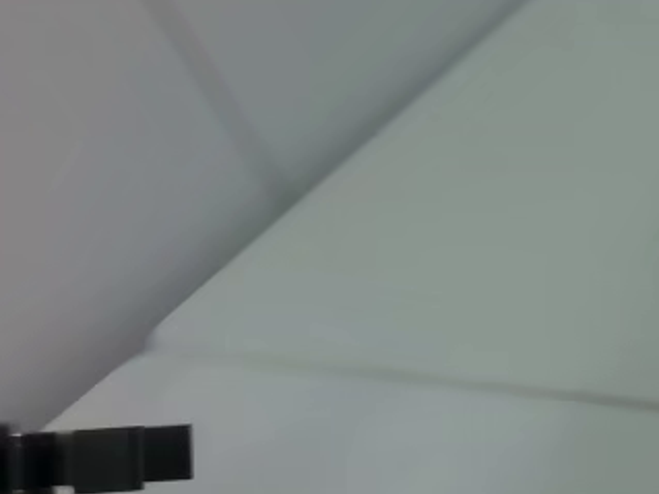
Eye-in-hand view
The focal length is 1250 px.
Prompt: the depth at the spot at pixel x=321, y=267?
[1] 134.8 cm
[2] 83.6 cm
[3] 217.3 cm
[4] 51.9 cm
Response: [2] 83.6 cm

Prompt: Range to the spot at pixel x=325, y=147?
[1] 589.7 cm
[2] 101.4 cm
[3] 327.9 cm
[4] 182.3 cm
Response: [2] 101.4 cm

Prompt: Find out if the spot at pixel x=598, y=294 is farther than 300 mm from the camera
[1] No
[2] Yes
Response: [2] Yes

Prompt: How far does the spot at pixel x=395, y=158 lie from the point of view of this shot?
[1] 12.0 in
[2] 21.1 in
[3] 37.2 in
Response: [3] 37.2 in

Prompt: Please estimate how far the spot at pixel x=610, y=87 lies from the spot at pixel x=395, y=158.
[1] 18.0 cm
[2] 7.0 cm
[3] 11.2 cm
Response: [1] 18.0 cm

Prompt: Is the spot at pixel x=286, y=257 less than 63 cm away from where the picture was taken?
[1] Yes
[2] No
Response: [2] No

